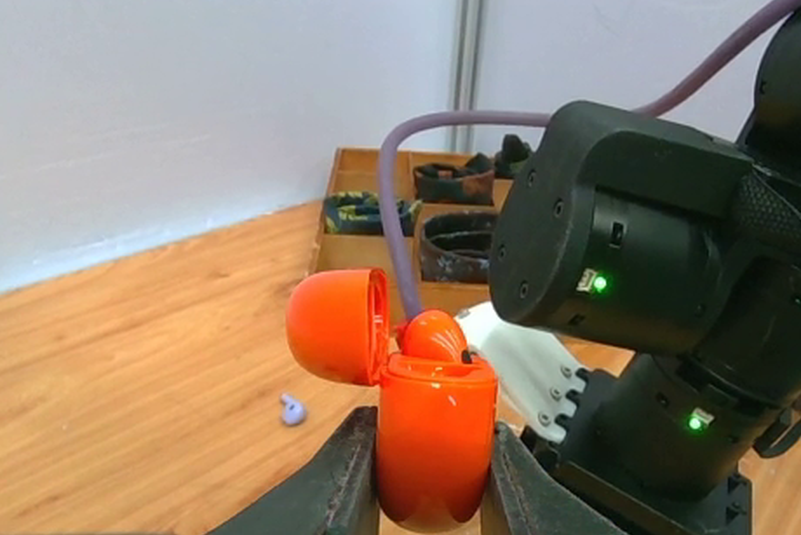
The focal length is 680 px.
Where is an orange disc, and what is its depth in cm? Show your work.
Pixel: (338, 314)
Opposite edges: (336, 270), (336, 380)
Span in the image = 380 - 270 = 110 px
True span ≈ 1.9 cm
Depth = focal length * true span / span in the image = 680 * 1.9 / 110 = 11.7 cm
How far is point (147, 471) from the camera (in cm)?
41.0
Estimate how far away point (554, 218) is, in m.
0.196
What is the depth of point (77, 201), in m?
0.624
